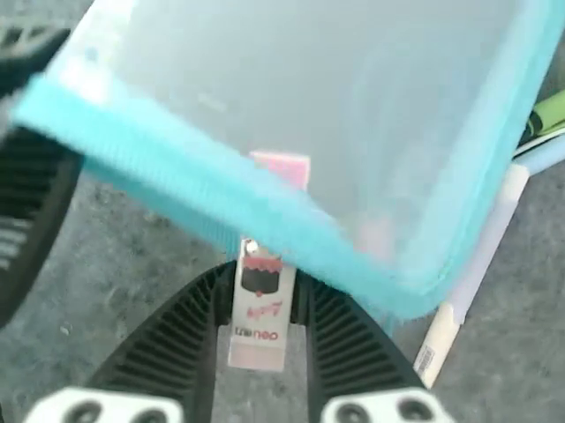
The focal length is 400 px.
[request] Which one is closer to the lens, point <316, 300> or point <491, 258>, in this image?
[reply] point <316, 300>
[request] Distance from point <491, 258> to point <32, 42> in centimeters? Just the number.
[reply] 20.4
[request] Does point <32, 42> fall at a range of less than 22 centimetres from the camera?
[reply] Yes
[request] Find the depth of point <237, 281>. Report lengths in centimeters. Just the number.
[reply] 11.7
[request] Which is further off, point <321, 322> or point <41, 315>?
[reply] point <41, 315>
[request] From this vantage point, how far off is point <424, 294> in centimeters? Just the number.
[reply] 11.3
